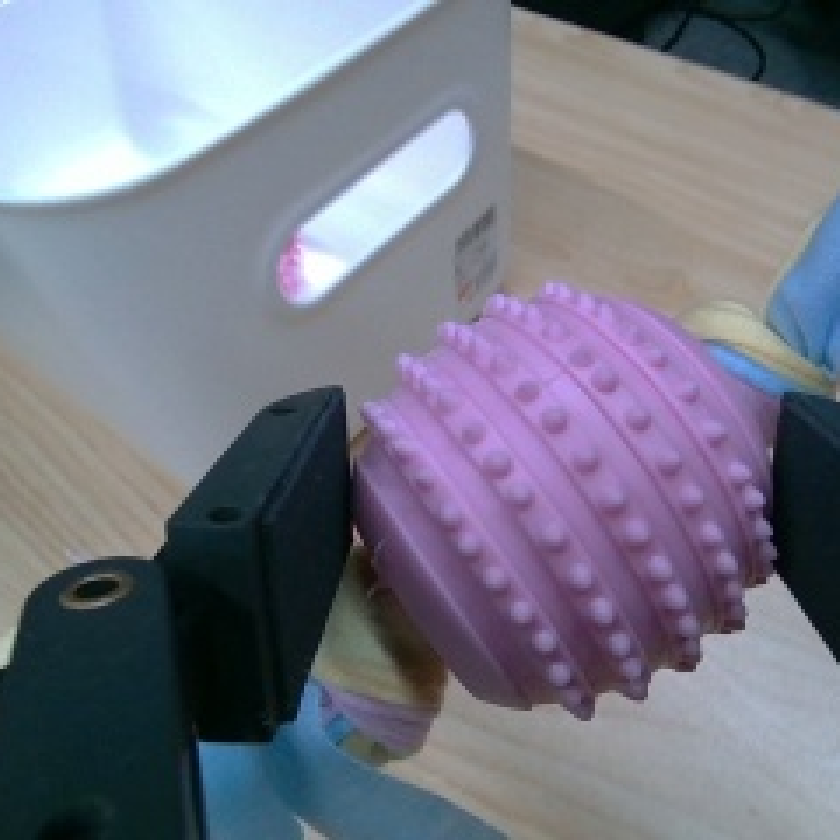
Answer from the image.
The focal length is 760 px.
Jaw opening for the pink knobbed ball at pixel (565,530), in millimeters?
48 mm, roughly.

